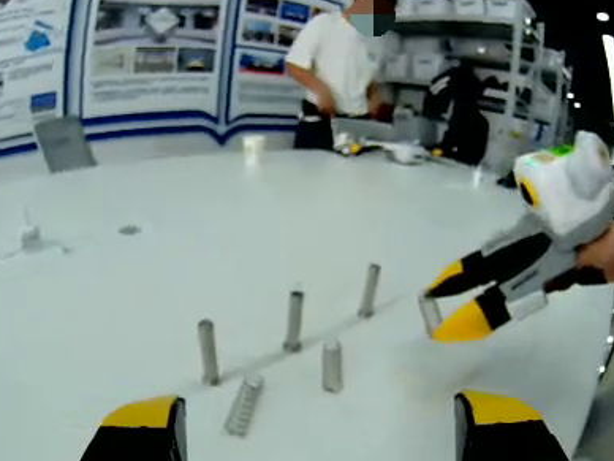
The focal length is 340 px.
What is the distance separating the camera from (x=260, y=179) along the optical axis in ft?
2.760

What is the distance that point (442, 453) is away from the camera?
0.188 m

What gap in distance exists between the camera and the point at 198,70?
6.560 feet

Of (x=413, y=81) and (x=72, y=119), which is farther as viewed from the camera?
(x=413, y=81)

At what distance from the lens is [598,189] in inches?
6.51

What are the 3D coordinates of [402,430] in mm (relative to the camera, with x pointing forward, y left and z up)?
(210, -71, -148)

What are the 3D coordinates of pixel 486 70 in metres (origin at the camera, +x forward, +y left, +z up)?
(3.119, -2.025, 1.842)

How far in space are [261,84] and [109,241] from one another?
7.161 feet

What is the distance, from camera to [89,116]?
66.15 inches

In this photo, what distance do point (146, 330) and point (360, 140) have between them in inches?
57.03

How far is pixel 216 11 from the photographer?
1882mm

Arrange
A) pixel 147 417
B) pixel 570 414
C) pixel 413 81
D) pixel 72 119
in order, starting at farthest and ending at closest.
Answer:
pixel 413 81 → pixel 72 119 → pixel 570 414 → pixel 147 417

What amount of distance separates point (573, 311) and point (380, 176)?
0.742 m

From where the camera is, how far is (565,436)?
18.1 centimetres

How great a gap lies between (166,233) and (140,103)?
5.920 feet

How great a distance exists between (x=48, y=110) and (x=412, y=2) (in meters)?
2.840

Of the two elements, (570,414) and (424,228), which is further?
(424,228)

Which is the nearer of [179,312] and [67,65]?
[179,312]

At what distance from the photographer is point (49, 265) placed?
1.187 feet

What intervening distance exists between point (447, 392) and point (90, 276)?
1.355 ft

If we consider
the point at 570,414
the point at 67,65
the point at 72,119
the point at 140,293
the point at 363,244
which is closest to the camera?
the point at 570,414

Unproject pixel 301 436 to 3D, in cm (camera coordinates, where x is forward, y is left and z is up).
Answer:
(20.3, 0.5, -14.3)

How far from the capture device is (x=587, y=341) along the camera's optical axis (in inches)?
11.85
